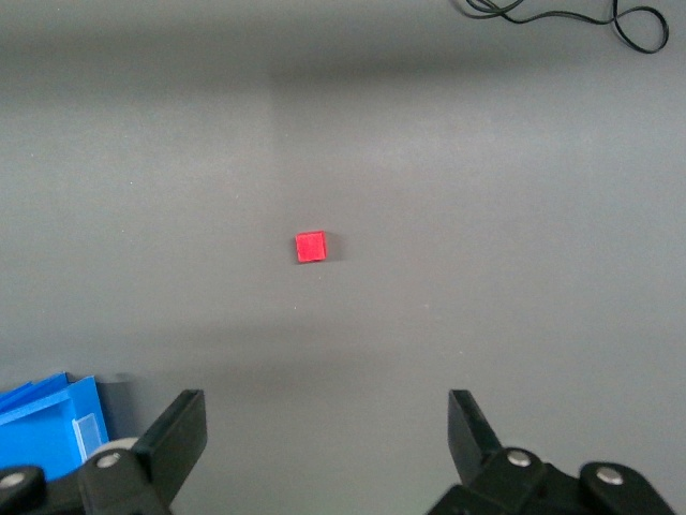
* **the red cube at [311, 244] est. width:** 4.1 centimetres
